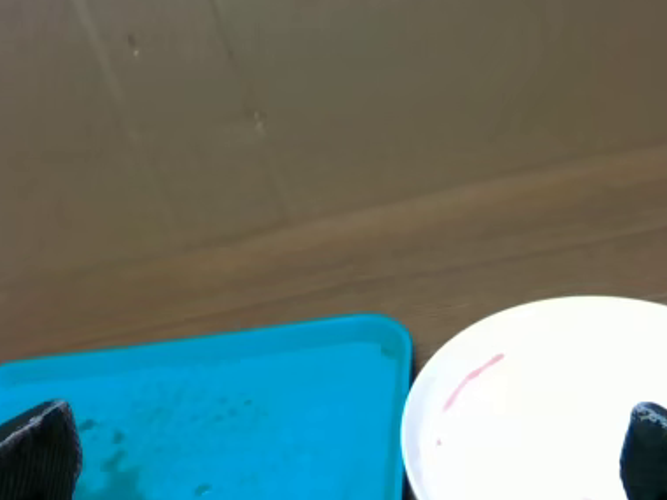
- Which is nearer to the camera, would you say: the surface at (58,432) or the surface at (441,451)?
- The surface at (58,432).
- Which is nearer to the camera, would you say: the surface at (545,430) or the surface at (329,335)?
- The surface at (545,430).
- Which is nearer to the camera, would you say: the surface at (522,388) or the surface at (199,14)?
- The surface at (522,388).
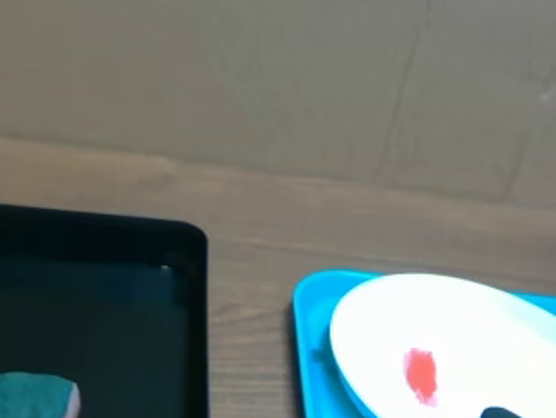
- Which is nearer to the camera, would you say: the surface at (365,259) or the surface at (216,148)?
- The surface at (365,259).
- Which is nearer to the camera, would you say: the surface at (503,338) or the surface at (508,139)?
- The surface at (503,338).
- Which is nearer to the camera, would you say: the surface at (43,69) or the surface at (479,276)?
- The surface at (479,276).
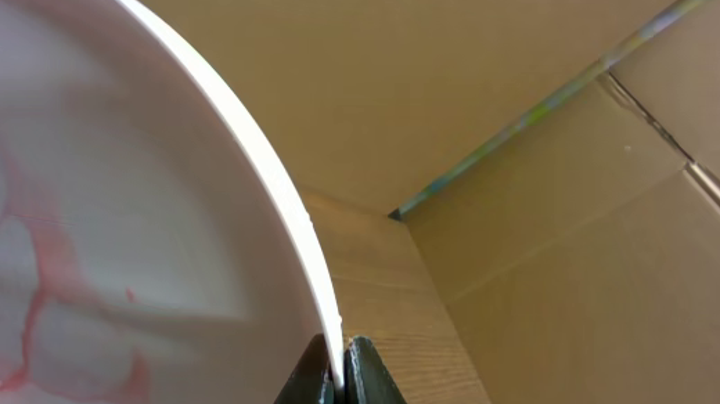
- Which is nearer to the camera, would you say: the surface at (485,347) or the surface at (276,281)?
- The surface at (276,281).
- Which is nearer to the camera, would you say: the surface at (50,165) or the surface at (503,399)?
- The surface at (50,165).
